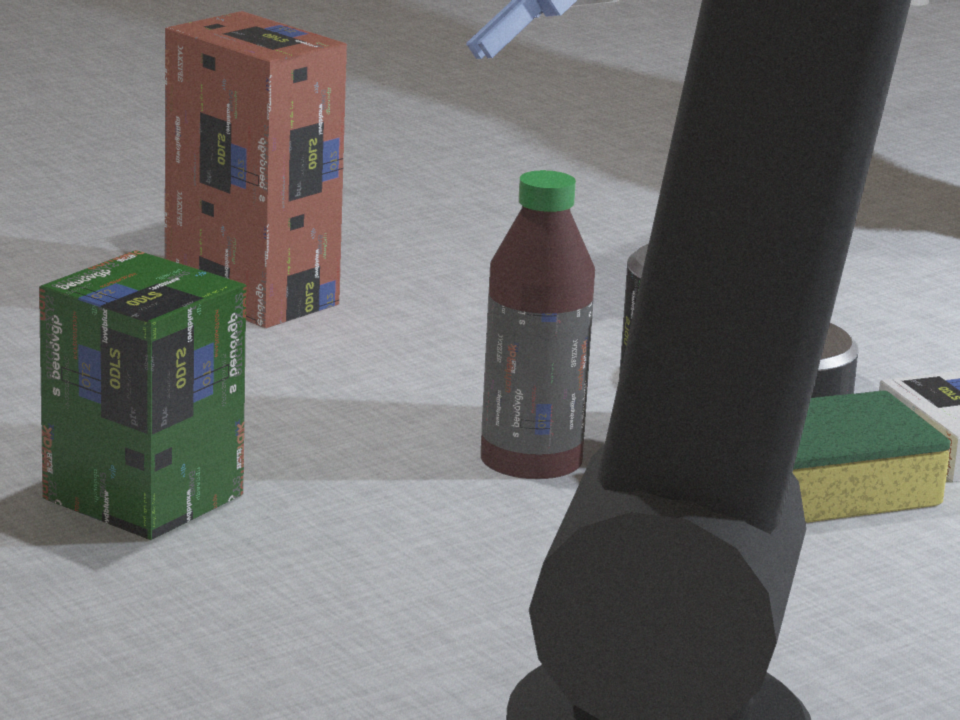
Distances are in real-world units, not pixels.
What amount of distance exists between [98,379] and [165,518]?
80 mm

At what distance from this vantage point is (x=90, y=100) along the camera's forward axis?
2075 mm

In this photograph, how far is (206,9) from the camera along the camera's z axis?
7.667 feet

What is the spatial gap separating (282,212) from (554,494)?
11.50 inches

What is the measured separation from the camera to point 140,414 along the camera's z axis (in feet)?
4.443

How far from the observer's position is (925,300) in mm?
1753

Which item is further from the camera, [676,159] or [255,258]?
[255,258]

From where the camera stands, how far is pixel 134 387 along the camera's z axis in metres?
1.351

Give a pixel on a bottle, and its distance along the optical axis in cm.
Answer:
[538, 336], 143.6 cm

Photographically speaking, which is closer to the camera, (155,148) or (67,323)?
(67,323)

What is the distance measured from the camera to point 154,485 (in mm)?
1367

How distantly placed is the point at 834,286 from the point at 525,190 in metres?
0.376

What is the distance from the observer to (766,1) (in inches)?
39.73

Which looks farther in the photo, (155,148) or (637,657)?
(155,148)

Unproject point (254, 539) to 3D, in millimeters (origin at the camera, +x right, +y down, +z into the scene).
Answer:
(-116, 92, 1384)

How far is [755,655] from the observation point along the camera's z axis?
108.8cm

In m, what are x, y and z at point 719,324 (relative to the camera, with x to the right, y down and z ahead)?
(0.094, -0.014, 1.058)

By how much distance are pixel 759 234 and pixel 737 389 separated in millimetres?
66
